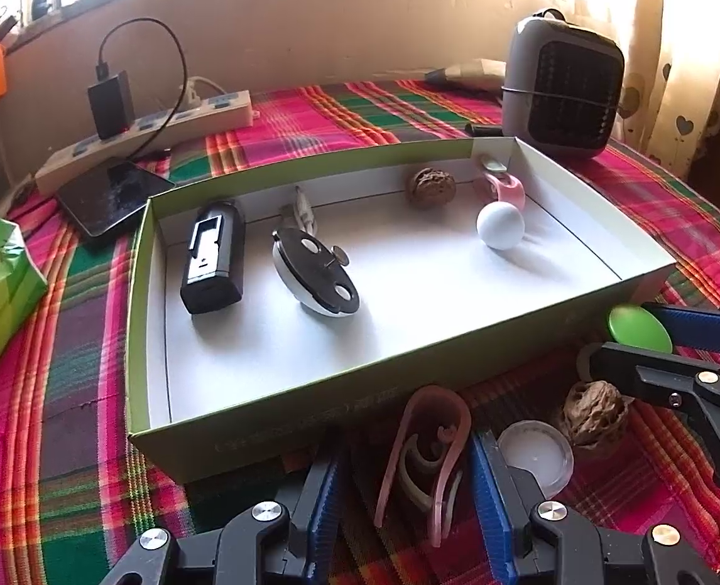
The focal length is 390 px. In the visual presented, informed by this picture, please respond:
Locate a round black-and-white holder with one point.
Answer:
(317, 280)

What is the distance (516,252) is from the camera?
0.658ft

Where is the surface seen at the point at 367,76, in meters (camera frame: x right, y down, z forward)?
(0.002, -0.334, 0.532)

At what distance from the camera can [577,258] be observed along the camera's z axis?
7.84 inches

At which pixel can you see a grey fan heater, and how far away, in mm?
[562, 85], 264 mm

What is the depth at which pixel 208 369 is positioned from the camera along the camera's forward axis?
0.146 meters

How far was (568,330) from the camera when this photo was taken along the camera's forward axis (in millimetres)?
140

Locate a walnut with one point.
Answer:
(431, 187)

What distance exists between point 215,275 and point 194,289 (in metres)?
0.012

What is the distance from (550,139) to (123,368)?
354 millimetres

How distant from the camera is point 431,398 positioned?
119mm

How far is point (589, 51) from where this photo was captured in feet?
0.796

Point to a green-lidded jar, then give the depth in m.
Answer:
(641, 328), 0.123 m

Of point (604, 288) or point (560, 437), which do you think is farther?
point (604, 288)

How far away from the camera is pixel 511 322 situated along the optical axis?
0.383 feet

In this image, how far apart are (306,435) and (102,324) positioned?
0.132m

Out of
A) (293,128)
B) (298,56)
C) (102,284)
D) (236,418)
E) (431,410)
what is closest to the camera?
(236,418)

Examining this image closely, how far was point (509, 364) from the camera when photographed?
0.140 meters

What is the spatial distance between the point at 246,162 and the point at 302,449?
0.791ft

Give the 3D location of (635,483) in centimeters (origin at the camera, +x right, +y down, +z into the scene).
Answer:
(10.2, 7.0, 10.5)

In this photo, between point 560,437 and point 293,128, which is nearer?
point 560,437

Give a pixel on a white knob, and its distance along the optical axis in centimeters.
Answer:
(499, 226), 19.1 centimeters

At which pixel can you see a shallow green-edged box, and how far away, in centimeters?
(383, 380), 11.1 centimeters
